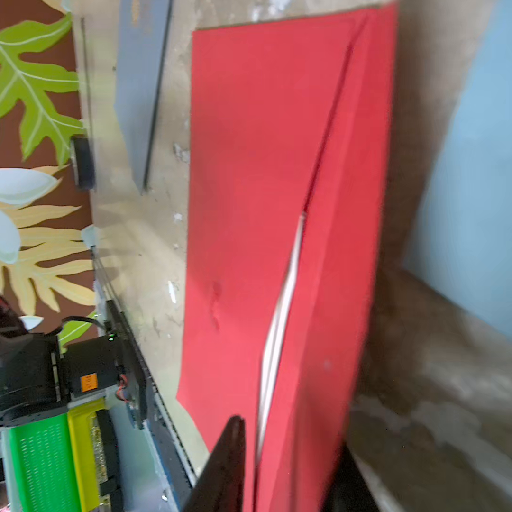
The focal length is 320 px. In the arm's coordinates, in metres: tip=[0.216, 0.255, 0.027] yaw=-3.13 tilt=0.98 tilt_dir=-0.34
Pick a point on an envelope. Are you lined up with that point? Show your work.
Envelope: pixel (289, 83)
Going straight down, the gripper lands at: (293, 425)
Offset right in the picture ≈ -0.016 m
Offset up in the picture ≈ 0.097 m
Picture right, in the arm's axes = (cos(yaw), sin(yaw)) = (cos(-3.13), sin(-3.13)) = (-1.000, -0.012)
Picture up, in the arm's axes = (-sin(yaw), cos(yaw)) = (0.012, -1.000)
Move = offset right × picture right + offset up × picture up = -0.016 × (-1.000, -0.012) + 0.097 × (0.012, -1.000) = (0.017, -0.097) m
Target = tip + move = (0.216, 0.255) + (0.017, -0.097) = (0.233, 0.158) m
Distance to move = √(0.017² + (-0.097)²) = 0.098 m
Lined up (within 0.02 m)? 0.098 ≥ 0.02, so no
